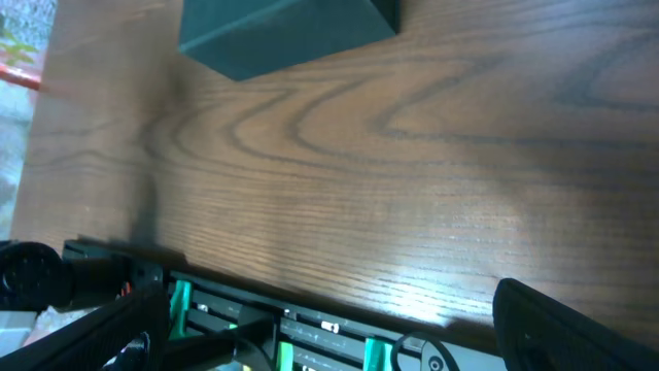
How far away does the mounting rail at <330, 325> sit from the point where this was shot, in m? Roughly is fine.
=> 0.27 m
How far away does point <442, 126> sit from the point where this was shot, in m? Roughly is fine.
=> 0.26 m
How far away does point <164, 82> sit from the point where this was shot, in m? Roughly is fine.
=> 0.49 m
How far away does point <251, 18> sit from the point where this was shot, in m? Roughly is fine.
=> 0.28 m
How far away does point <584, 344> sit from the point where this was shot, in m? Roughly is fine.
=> 0.06 m
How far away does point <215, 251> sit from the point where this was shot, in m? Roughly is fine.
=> 0.38 m
